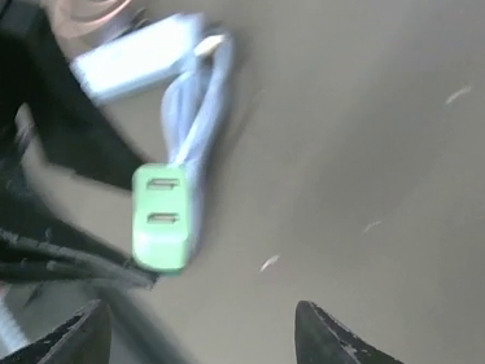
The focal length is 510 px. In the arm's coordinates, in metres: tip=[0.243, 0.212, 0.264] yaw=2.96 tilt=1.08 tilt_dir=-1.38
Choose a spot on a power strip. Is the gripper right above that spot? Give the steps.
Power strip: pixel (153, 55)
Where the gripper would land: (407, 296)
Offset right in the image ≈ -0.210 m
Offset up in the image ≈ 0.217 m
Image right, in the arm's axes = (cos(yaw), sin(yaw)) = (cos(2.96), sin(2.96)) = (-0.984, 0.181)
Image up, in the arm's axes = (-sin(yaw), cos(yaw)) = (-0.181, -0.984)
Move = offset right × image right + offset up × image up = -0.210 × (-0.984, 0.181) + 0.217 × (-0.181, -0.984) = (0.167, -0.252) m
Goal = tip + move = (0.243, 0.212) + (0.167, -0.252) = (0.410, -0.040) m
Distance to move = √(0.167² + (-0.252)²) = 0.302 m
Lined up (within 0.02 m)? 0.302 ≥ 0.02, so no
